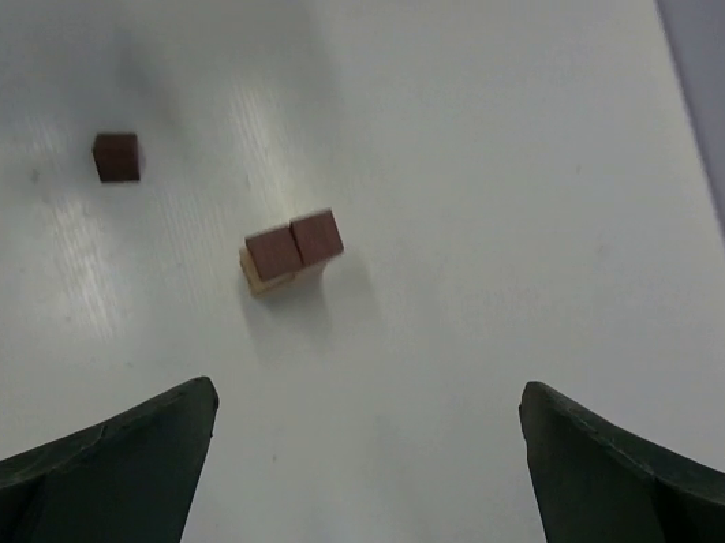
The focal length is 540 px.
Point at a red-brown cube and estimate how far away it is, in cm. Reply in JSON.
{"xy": [317, 238], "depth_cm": 35.9}
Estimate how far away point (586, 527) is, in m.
0.100
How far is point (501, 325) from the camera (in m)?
0.497
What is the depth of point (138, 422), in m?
0.108
